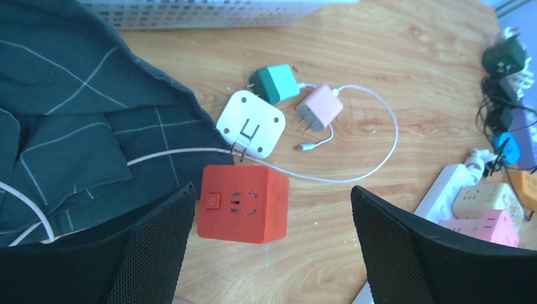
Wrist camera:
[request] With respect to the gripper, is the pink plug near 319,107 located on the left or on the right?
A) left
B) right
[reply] B) right
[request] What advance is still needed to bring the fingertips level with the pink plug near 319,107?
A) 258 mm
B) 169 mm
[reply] B) 169 mm
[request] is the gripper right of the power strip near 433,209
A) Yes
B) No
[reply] B) No
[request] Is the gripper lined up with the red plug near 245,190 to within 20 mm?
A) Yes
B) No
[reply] B) No
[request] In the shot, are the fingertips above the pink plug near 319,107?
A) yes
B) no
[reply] B) no
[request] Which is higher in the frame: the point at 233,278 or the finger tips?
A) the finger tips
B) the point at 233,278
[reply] A) the finger tips
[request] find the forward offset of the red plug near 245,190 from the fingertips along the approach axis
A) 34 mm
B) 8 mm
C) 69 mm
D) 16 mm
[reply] A) 34 mm
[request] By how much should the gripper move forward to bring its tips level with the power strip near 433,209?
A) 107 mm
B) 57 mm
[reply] A) 107 mm
